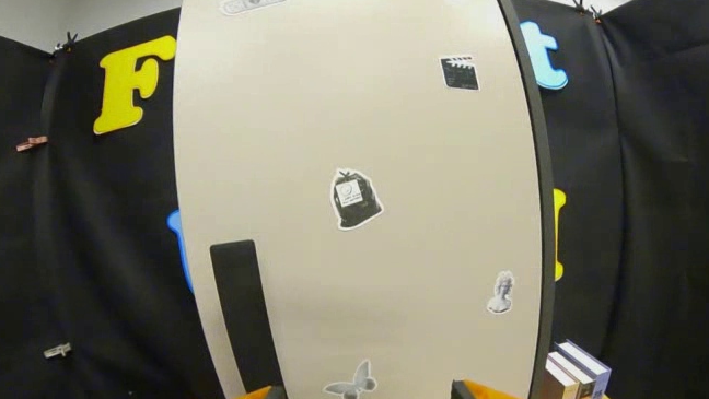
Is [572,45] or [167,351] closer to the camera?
[167,351]

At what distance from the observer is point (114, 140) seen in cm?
78.7

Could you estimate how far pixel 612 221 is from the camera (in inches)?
36.33

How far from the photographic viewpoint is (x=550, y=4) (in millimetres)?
933

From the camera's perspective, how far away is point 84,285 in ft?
2.433

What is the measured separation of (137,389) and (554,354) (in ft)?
3.496

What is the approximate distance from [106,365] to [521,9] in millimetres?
1748

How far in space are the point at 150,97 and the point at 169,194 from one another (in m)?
0.307

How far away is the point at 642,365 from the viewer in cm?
76.2

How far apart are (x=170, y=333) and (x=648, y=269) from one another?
4.581 feet

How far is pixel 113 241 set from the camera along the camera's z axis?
0.759m

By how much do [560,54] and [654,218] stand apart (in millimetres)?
657

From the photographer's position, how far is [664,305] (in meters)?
0.737

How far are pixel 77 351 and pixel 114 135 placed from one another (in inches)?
26.96

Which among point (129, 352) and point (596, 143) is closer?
point (129, 352)

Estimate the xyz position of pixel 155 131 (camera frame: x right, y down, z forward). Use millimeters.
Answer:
(-497, -209, 795)

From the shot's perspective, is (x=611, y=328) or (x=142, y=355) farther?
(x=611, y=328)

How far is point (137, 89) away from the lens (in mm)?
800

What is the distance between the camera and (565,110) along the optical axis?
0.923 m

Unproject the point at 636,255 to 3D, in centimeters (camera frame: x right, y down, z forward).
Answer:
(89.9, 17.4, 87.5)

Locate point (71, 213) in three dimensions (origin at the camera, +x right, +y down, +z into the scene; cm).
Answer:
(-76.3, 1.5, 74.7)
